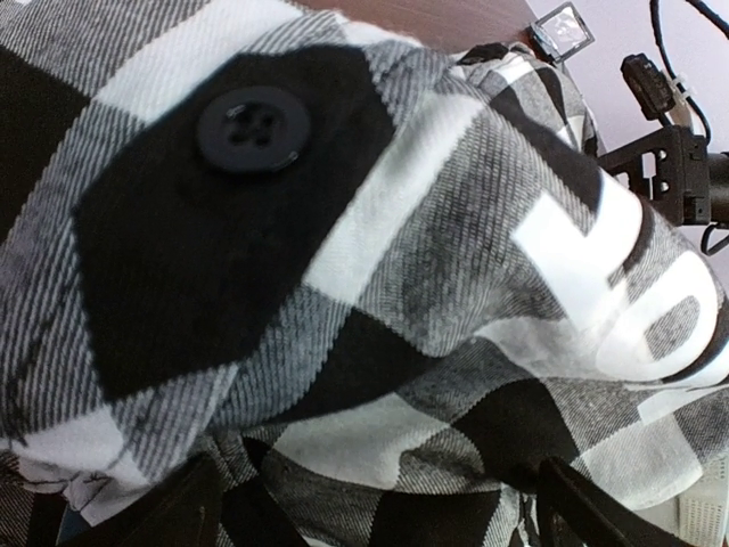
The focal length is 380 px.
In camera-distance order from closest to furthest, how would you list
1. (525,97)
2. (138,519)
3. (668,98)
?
(138,519) < (525,97) < (668,98)

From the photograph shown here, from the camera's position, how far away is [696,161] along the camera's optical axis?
188 mm

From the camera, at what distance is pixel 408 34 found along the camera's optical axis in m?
0.210

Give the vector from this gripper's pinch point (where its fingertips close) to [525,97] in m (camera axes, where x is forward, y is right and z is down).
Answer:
(0.085, 0.080, -0.154)

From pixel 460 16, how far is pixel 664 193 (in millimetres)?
221

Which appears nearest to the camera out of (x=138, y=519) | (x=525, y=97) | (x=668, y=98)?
(x=138, y=519)

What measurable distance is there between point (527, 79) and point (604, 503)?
0.670ft

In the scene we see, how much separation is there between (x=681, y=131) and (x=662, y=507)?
569 mm

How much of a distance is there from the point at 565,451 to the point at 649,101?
28.8 centimetres

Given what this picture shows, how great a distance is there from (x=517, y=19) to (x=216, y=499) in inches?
21.73

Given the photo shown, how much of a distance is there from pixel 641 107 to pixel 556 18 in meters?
0.275

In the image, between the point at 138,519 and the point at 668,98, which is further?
the point at 668,98

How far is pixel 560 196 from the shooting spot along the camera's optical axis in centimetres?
6.1

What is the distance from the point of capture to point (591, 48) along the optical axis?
47.6 centimetres

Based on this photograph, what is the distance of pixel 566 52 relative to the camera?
0.436 m

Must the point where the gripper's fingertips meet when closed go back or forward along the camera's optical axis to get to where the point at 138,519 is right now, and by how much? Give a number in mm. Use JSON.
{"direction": "back", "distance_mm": 36}

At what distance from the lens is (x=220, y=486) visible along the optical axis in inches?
3.58

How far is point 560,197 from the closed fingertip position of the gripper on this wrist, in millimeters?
82

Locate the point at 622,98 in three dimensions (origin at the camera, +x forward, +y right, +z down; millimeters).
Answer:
(469, 391, -294)

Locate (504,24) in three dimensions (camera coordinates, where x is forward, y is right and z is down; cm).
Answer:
(34.3, 14.4, -29.0)

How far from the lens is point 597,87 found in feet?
1.610

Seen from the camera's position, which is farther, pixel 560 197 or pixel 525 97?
pixel 525 97

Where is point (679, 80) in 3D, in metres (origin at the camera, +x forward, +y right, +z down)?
(0.205, 0.238, -0.160)

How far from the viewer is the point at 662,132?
0.620 ft

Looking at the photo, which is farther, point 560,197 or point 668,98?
point 668,98

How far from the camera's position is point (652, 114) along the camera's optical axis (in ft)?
0.765
